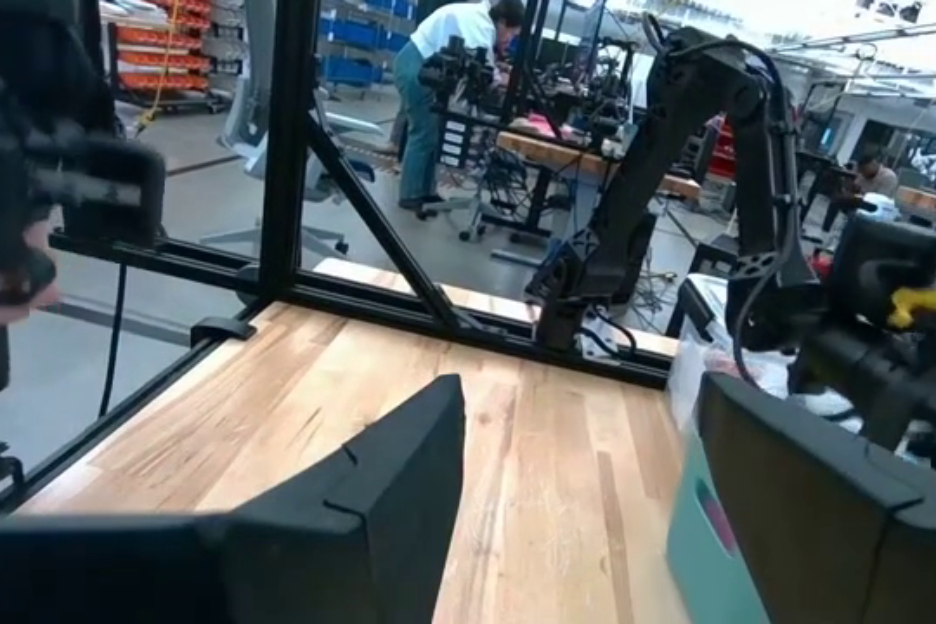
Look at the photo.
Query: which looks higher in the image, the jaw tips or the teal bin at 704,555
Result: The jaw tips.
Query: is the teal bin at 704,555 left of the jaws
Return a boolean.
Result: False
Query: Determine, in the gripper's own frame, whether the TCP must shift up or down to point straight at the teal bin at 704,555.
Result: Down.
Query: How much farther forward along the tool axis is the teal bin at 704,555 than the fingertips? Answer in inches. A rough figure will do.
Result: 8 in.
